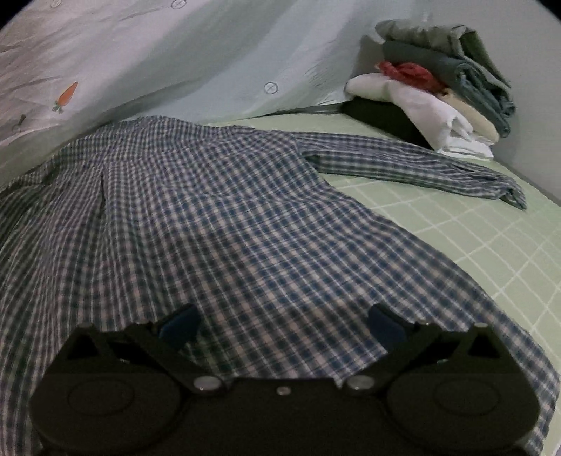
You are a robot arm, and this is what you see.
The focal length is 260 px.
Q1. Tell me how far into the scene the point at (353,238) sits, measured from the camera. I need it in meters.
A1. 0.198

Q2. So which is further, the green gridded mat at (491,239) or the point at (336,151)?
A2. point at (336,151)

Q3. So how far away from us is the point at (293,186) in this picture in meters?
A3. 0.253

Q4. Using depth, how far is the green gridded mat at (491,239) from the point at (147,411) in meters?
A4. 0.287

Q5. When you look at this photo, can you tell me which of the two, the point at (200,175) or the point at (449,121), is positioned farther away from the camera that took it?
A5. point at (449,121)

Q6. Is it the point at (147,411) or the point at (394,179) that's farther from the camera?
A6. point at (394,179)

